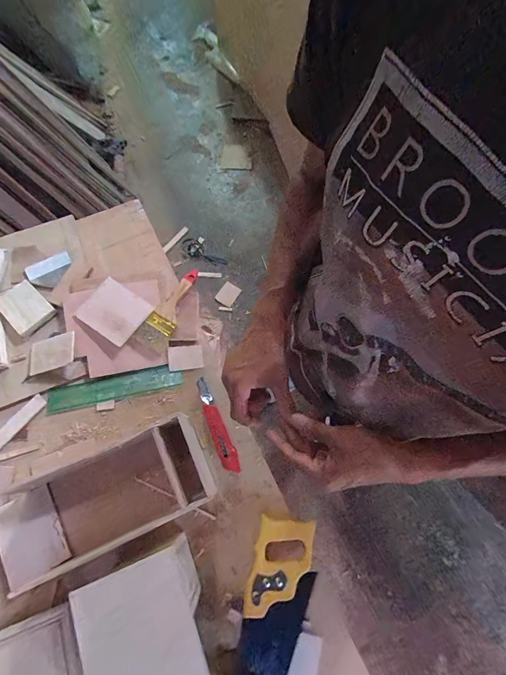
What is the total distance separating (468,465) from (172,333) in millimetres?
516

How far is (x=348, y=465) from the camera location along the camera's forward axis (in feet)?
1.14

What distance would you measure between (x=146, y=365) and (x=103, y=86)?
2.31 metres

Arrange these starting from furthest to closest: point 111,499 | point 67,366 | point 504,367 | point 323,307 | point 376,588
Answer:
point 376,588
point 67,366
point 111,499
point 323,307
point 504,367

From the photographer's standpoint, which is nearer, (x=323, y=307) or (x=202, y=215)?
(x=323, y=307)

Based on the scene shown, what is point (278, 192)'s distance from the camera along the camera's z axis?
1.79 metres

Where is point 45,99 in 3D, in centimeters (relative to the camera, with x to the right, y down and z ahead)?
(-105.5, -120.9, 161.3)

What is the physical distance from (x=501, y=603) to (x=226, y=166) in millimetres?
2377

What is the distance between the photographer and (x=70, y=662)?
0.44 m

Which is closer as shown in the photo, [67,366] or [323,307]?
[323,307]

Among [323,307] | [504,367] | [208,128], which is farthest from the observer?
[208,128]

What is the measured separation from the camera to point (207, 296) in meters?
1.55

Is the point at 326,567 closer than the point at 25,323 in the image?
No

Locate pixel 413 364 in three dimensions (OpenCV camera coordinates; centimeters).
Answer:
(14.5, 2.4, 28.6)

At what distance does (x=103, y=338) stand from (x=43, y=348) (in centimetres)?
11.3

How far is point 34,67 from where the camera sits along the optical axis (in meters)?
1.65

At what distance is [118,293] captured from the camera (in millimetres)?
642

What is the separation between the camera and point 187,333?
2.141ft

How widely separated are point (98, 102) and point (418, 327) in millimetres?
2493

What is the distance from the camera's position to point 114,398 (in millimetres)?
615

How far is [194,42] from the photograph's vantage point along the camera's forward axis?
2099mm

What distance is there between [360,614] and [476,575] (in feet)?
1.59

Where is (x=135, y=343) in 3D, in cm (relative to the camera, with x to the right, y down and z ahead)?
(-22.9, 1.2, 61.9)
